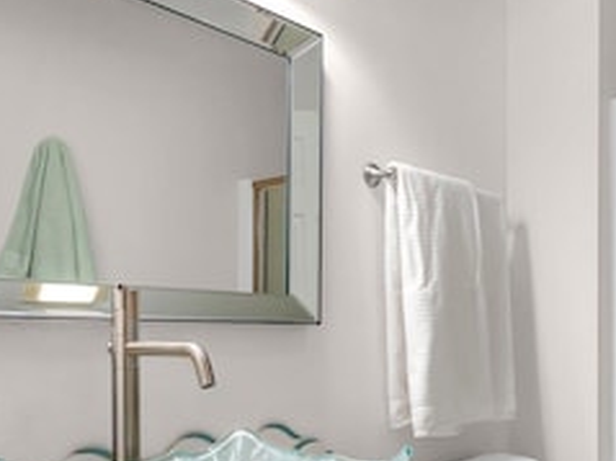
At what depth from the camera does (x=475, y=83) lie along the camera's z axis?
1969 mm

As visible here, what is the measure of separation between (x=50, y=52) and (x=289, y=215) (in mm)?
463

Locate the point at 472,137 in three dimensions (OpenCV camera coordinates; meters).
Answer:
(0.46, -0.25, 1.94)

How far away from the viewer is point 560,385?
1.84 meters

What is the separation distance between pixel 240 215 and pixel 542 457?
1117 millimetres

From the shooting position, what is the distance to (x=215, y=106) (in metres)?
1.38

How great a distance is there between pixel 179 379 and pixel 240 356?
13 cm

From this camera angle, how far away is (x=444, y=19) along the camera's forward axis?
190 centimetres

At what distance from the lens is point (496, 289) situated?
1768 mm

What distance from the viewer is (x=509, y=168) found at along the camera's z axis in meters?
2.05

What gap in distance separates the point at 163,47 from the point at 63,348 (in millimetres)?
528

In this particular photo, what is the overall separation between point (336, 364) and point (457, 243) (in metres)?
0.43

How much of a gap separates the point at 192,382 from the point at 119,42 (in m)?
0.56

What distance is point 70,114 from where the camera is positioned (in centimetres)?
121

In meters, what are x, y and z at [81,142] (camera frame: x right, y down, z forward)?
(-0.32, -0.12, 1.21)

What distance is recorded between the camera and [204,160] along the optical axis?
135 cm

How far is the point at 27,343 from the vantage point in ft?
3.66

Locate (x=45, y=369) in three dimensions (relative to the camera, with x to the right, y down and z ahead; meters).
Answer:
(-0.37, 0.21, 1.12)
